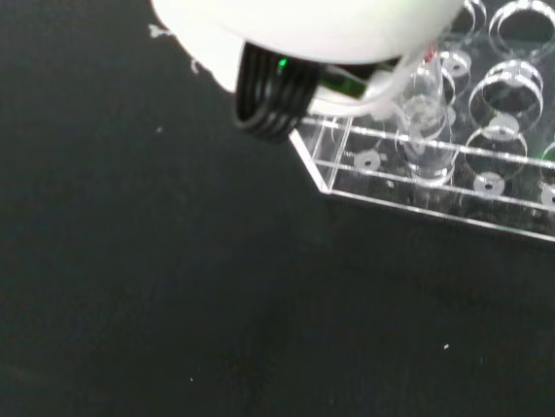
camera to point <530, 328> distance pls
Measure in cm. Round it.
about 21 cm

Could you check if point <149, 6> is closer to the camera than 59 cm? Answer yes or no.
yes

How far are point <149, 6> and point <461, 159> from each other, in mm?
about 173 mm

